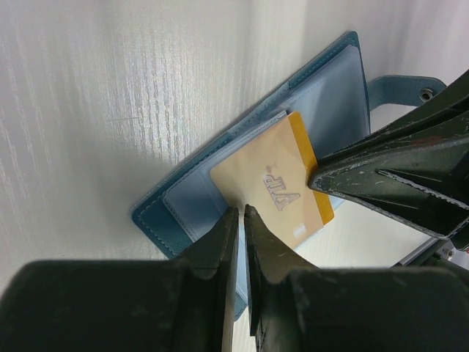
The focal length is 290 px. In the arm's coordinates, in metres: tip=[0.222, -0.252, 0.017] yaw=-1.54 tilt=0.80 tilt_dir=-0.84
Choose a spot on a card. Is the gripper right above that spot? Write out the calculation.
Card: at (271, 187)
Where the gripper would land: (231, 207)
Gap right in the picture ~ 0.019 m
Gap up in the picture ~ 0.009 m
Picture right, in the arm's axes = (cos(yaw), sin(yaw)) = (cos(-1.54), sin(-1.54)) = (0.031, -1.000)
Picture up, in the arm's axes = (-sin(yaw), cos(yaw)) = (1.000, 0.031)
Move = gap right * picture right + gap up * picture up = 0.019 * (0.031, -1.000) + 0.009 * (1.000, 0.031) = (0.010, -0.019) m
Goal = tip + move = (0.222, -0.252) + (0.010, -0.019) = (0.232, -0.271) m
Length of the move = sqrt(0.010**2 + (-0.019)**2) = 0.021 m
Lined up (within 0.02 m)? 0.021 >= 0.02, so no
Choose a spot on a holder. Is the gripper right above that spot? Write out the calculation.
Holder: at (157, 213)
Where the gripper would land: (231, 207)
Gap right in the picture ~ -0.042 m
Gap up in the picture ~ 0.011 m (measured in the arm's xy plane; from this camera angle, the point appears below the landing spot)
Picture right, in the arm's axes = (cos(yaw), sin(yaw)) = (cos(-1.54), sin(-1.54)) = (0.031, -1.000)
Picture up, in the arm's axes = (-sin(yaw), cos(yaw)) = (1.000, 0.031)
Move = gap right * picture right + gap up * picture up = -0.042 * (0.031, -1.000) + 0.011 * (1.000, 0.031) = (0.010, 0.042) m
Goal = tip + move = (0.222, -0.252) + (0.010, 0.042) = (0.232, -0.210) m
Length of the move = sqrt(0.010**2 + 0.042**2) = 0.043 m
Lined up (within 0.02 m)? 0.043 >= 0.02, so no
